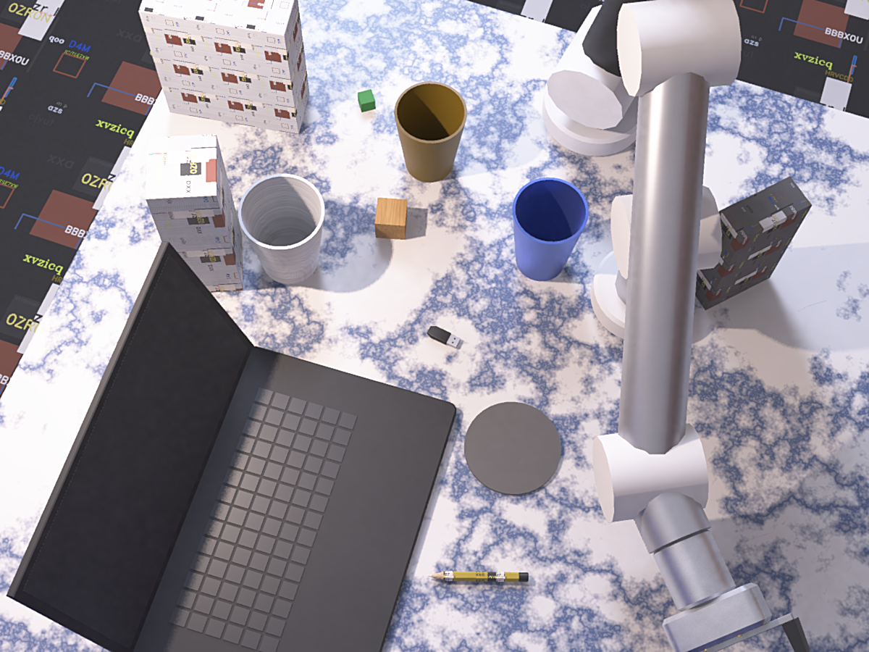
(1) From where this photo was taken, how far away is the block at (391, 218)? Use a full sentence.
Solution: By my estimate, the block at (391, 218) is 4.7 feet from the camera.
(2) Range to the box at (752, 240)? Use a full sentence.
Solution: The estimated depth of the box at (752, 240) from the camera is 4.3 feet.
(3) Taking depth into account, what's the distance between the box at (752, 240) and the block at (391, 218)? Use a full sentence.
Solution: The 3D distance between the box at (752, 240) and the block at (391, 218) comes to 1.3 feet.
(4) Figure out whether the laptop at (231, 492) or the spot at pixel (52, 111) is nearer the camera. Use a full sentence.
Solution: Of the two, the spot at pixel (52, 111) and the laptop at (231, 492), the one nearest the camera is the laptop at (231, 492).
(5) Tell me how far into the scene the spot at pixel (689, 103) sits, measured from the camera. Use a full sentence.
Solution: Measured from the camera, the spot at pixel (689, 103) is 3.8 feet away.
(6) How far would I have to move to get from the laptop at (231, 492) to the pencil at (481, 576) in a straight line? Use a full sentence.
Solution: The direct distance between the laptop at (231, 492) and the pencil at (481, 576) works out to 0.9 feet.
